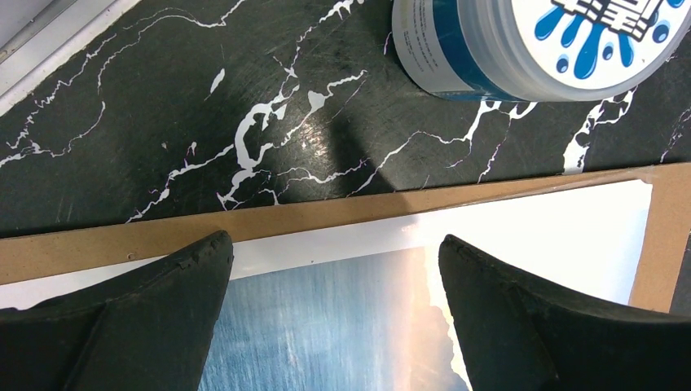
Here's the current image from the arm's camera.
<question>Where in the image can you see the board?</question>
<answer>(326, 214)</answer>
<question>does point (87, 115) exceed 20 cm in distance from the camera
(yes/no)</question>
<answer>No.</answer>
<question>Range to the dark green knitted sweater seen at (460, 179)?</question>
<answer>I can't spot any dark green knitted sweater.</answer>
